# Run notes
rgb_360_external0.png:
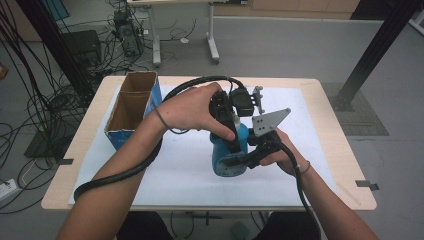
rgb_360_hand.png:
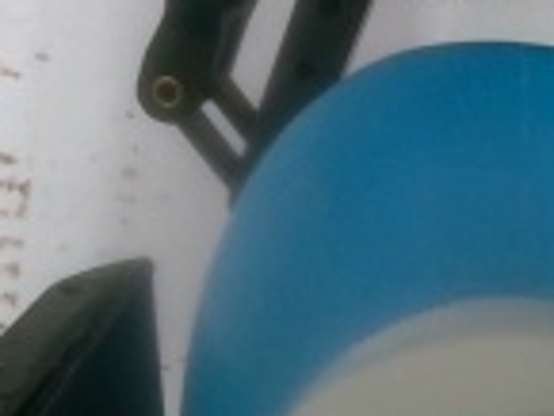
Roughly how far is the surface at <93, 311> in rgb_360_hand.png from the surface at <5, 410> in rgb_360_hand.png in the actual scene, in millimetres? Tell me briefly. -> About 25 mm.
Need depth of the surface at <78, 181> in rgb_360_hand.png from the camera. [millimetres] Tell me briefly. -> Depth: 335 mm.
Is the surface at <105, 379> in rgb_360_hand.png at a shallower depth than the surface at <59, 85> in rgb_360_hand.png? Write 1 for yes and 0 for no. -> 1
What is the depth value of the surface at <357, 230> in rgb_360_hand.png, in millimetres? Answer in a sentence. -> The surface at <357, 230> in rgb_360_hand.png sits about 63 mm away.
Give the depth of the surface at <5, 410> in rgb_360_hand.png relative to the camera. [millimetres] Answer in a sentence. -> It's roughly 87 mm from the lens.
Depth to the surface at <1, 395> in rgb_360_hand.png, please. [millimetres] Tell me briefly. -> 90 mm.
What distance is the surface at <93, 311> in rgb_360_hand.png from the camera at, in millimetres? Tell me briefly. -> Around 111 mm.
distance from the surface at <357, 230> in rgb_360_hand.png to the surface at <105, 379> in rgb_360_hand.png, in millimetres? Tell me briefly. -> Roughly 55 mm.
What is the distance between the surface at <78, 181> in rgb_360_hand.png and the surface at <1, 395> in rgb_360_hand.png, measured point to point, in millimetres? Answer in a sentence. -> The distance is about 252 mm.
